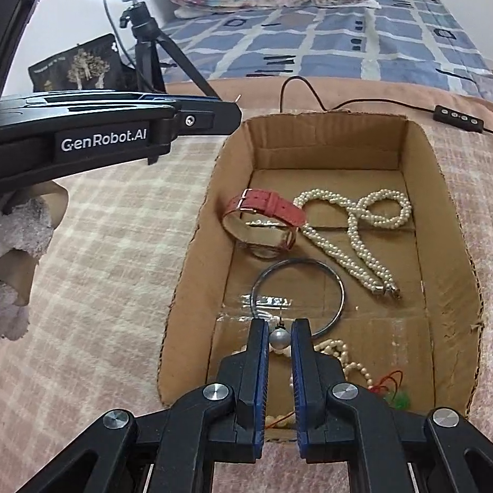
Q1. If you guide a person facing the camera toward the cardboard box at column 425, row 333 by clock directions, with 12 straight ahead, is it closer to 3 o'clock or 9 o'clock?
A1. 9 o'clock

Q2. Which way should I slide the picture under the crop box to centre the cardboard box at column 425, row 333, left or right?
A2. left

